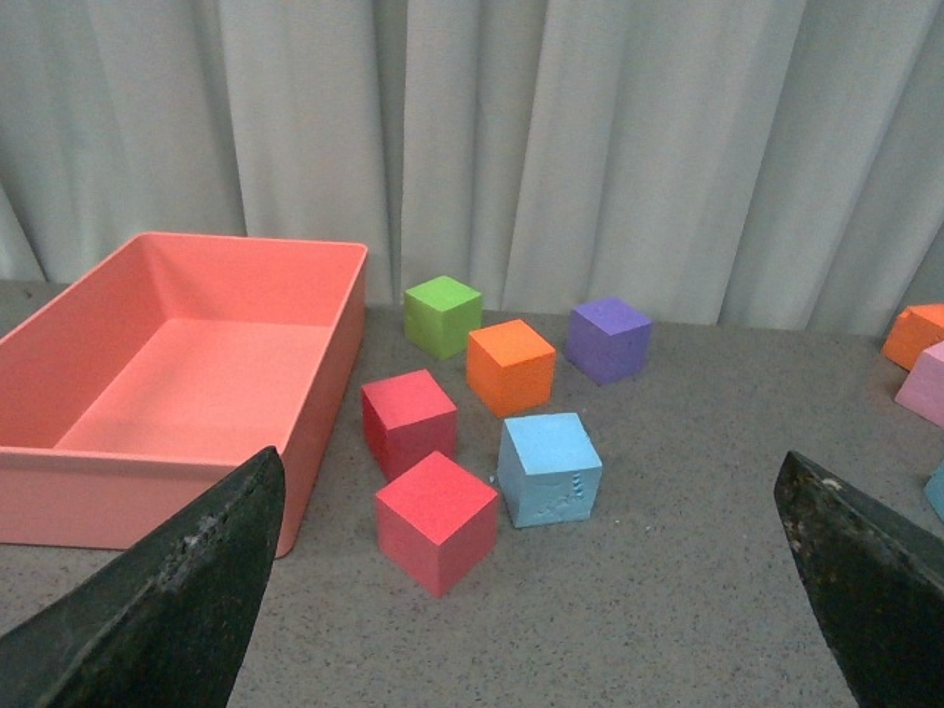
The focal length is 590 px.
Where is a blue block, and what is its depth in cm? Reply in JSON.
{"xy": [549, 460], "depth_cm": 42.2}
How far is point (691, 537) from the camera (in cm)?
44.5
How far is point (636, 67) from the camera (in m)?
0.58
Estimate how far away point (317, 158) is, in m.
0.63
